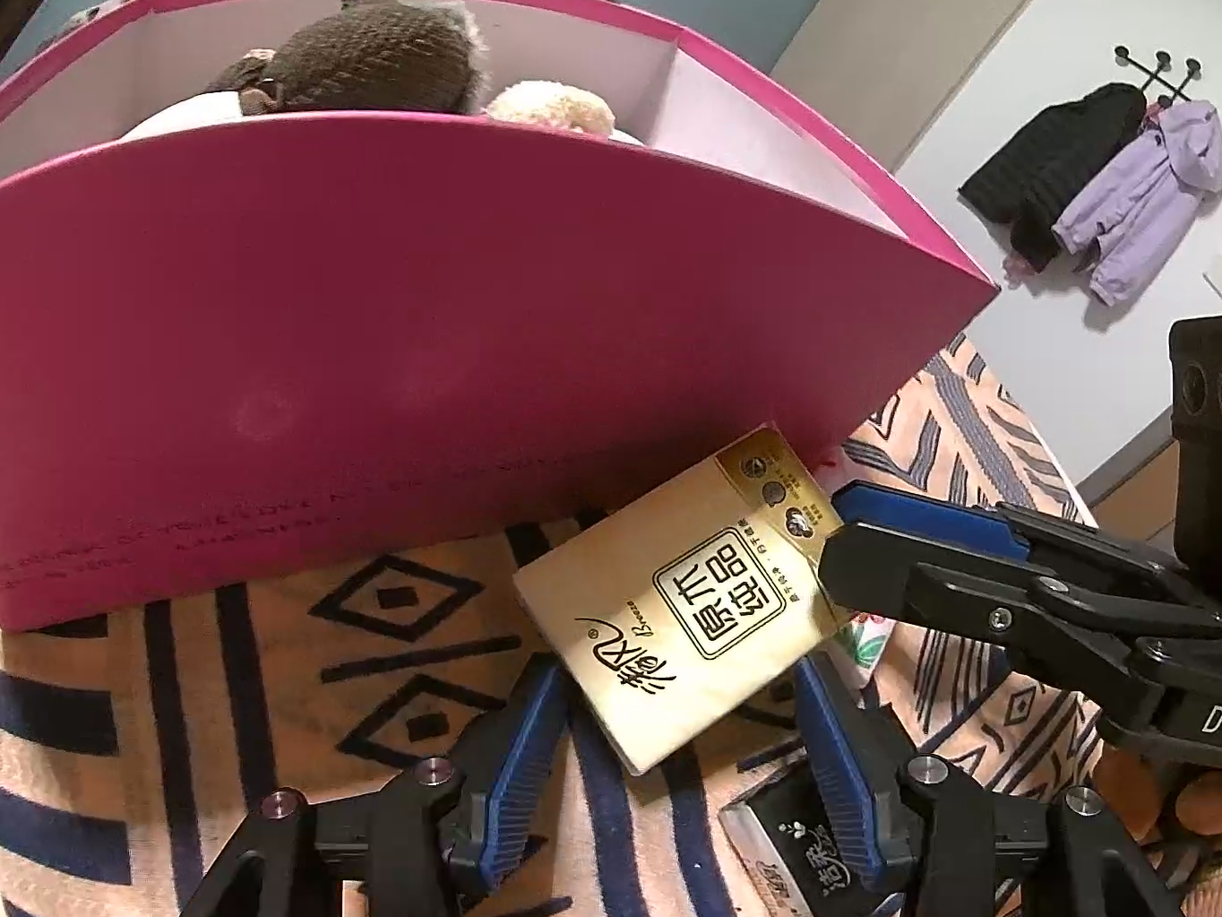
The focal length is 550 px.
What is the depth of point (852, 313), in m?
0.121
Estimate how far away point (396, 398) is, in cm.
8.1
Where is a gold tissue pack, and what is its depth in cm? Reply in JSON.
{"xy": [681, 601], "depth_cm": 11.6}
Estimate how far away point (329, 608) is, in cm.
10.9
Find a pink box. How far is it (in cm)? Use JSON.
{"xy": [394, 341], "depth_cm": 7.1}
